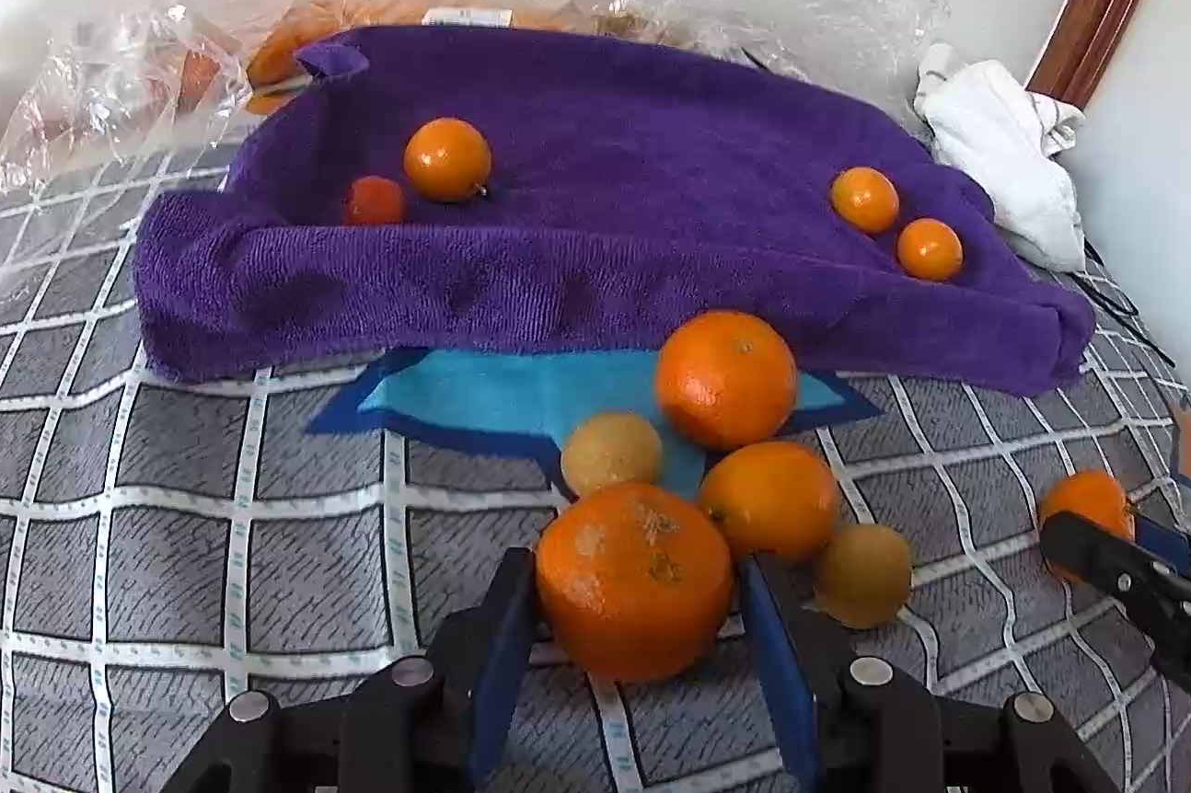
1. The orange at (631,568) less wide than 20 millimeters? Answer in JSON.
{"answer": false}
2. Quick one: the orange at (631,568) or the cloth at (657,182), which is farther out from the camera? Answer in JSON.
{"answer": "cloth"}
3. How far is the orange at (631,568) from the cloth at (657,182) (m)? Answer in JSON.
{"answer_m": 0.186}
